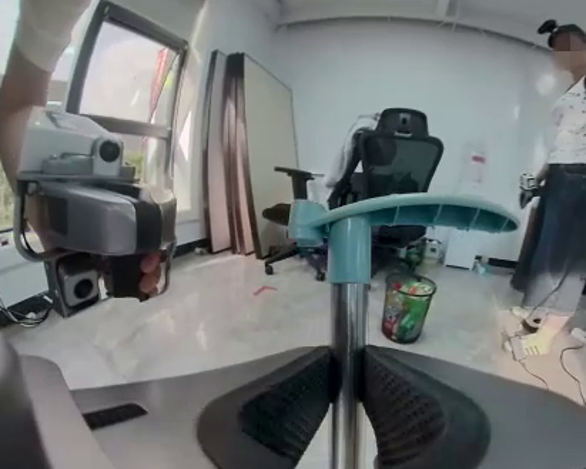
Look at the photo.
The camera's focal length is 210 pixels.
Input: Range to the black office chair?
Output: 1.31 metres
